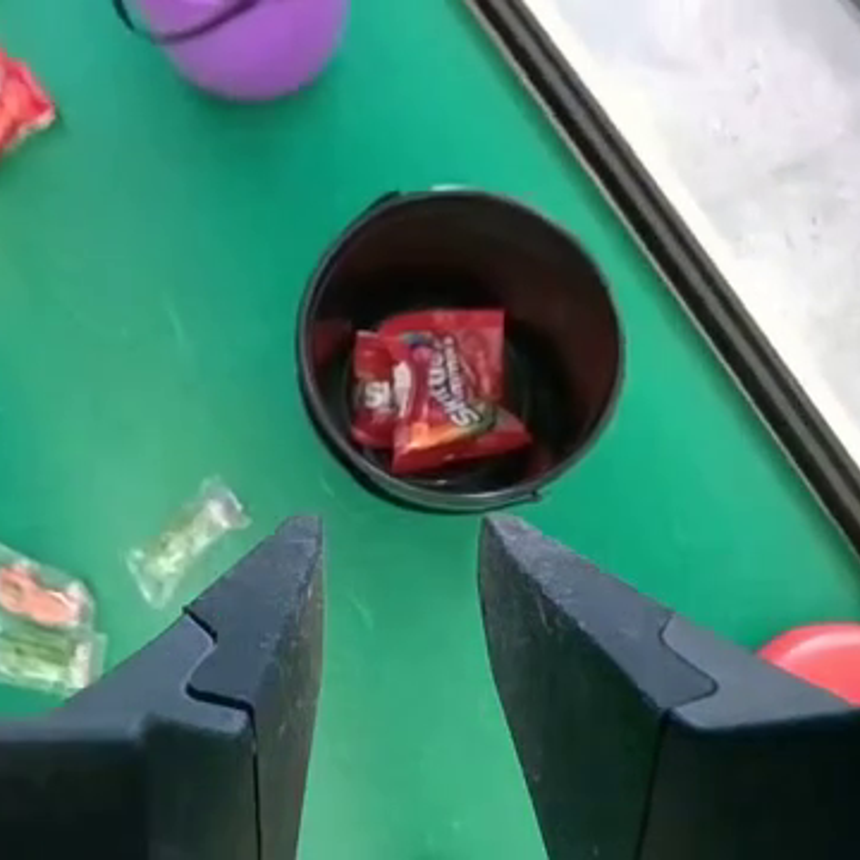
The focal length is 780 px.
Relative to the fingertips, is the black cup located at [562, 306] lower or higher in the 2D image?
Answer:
higher
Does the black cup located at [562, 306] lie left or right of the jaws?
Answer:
right
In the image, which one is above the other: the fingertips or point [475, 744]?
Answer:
the fingertips
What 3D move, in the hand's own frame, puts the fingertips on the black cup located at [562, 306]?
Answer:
3.8 inches to the right / 1.1 inches down / 11.5 inches forward
